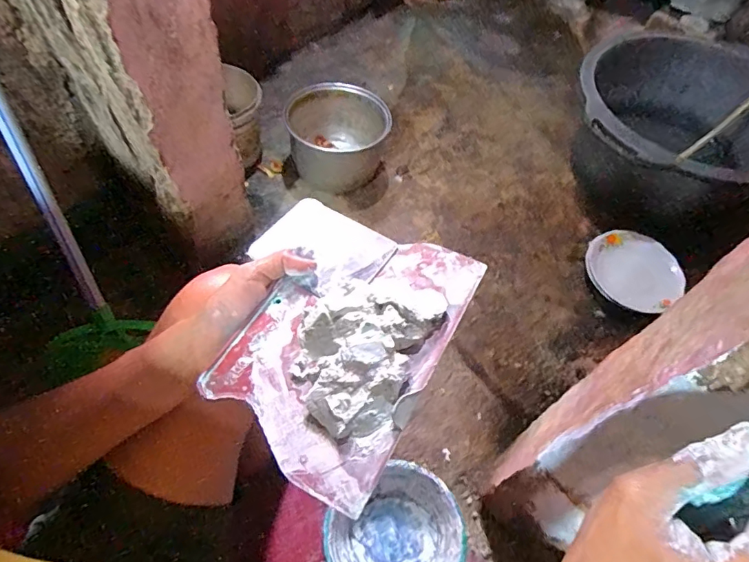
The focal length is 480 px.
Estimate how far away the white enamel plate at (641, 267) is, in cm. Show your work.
Edge pixels: (586, 271), (683, 271)
True span ~ 21.7 cm
Apparent span = 683 - 586 = 97 px
Distance = focal length * true span / apparent span = 480 * 21.7 / 97 = 107.4 cm
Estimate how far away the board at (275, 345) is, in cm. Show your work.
Edge pixels: (433, 243), (304, 492)
True span ~ 20.7 cm
Apparent span = sqrt((433 - 304)**2 + (492 - 243)**2) = 280 px
Distance = focal length * true span / apparent span = 480 * 20.7 / 280 = 35.5 cm
